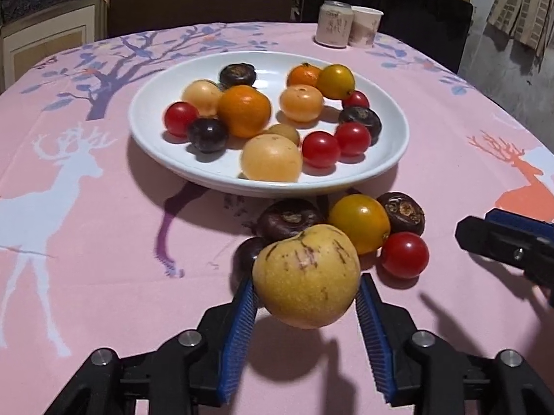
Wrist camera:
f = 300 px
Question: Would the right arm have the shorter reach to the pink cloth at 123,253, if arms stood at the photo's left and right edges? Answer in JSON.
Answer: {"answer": "no"}

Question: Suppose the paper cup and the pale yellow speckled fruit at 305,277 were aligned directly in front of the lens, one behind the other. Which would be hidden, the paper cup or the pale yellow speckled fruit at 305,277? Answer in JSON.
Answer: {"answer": "the paper cup"}

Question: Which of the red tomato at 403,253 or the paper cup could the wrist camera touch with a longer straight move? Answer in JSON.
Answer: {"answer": "the paper cup"}

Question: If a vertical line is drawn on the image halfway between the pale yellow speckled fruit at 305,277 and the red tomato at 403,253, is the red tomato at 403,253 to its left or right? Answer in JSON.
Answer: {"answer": "right"}

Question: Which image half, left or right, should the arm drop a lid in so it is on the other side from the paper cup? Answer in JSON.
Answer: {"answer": "left"}

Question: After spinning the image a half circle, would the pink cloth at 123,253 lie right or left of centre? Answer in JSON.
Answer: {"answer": "right"}

